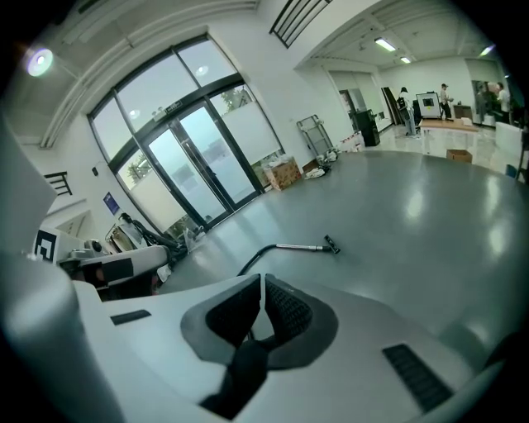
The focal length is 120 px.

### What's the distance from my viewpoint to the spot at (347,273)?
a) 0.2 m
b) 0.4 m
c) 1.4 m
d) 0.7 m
d

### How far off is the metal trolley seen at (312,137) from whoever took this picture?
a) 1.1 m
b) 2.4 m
b

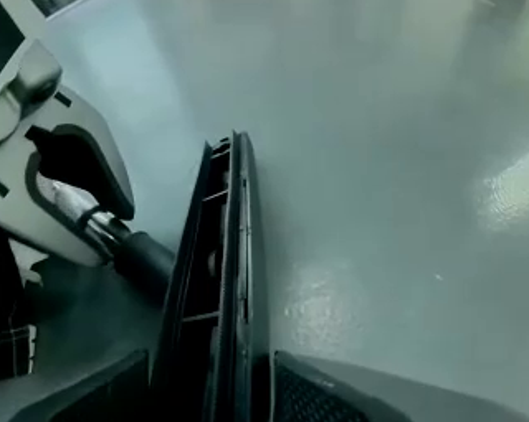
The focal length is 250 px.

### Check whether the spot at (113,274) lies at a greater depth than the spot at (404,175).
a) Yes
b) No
b

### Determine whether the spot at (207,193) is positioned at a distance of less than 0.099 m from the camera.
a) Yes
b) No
b

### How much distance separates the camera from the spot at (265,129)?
0.3 m

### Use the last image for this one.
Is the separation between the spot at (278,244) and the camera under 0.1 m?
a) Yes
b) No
b

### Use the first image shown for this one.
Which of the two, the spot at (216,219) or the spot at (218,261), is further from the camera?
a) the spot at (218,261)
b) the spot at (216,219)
b

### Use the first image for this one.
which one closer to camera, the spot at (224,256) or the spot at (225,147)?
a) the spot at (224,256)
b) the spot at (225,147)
a

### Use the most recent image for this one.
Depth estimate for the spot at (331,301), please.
0.2 m

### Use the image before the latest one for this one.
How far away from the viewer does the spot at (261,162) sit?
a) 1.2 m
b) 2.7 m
b

